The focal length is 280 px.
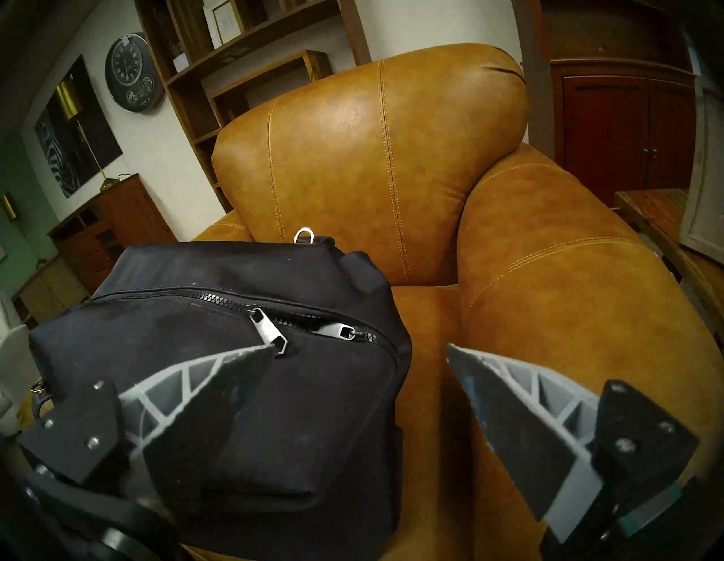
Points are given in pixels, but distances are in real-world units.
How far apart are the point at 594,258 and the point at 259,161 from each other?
2.233 feet

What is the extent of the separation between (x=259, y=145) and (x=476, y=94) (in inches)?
19.63

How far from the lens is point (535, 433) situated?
0.061 metres

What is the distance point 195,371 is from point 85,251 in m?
3.405

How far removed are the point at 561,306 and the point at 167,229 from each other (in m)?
2.932

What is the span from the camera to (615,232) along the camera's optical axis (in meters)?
0.280

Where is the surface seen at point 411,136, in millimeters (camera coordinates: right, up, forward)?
(104, 270, 524)

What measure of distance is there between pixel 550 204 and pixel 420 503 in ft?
1.350

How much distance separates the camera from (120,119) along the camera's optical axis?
1810 mm

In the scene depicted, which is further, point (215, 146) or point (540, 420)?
point (215, 146)

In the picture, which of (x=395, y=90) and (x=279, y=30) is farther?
(x=279, y=30)

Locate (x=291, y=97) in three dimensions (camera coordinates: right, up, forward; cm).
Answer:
(-16.4, 43.5, 63.6)

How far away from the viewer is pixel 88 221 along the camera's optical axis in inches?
93.38

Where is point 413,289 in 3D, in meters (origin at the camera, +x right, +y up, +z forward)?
(0.115, -0.031, 0.567)

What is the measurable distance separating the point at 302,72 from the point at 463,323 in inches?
64.84

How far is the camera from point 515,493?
0.548ft

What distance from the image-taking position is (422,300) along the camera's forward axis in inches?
20.51

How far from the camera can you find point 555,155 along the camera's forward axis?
1.042 m

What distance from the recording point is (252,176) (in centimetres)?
66.8

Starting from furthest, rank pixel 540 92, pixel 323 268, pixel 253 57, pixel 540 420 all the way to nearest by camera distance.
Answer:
pixel 253 57 > pixel 540 92 > pixel 323 268 > pixel 540 420

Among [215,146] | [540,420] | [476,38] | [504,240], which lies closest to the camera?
[540,420]

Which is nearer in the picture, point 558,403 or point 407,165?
point 558,403

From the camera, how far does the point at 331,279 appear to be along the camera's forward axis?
9.01 inches
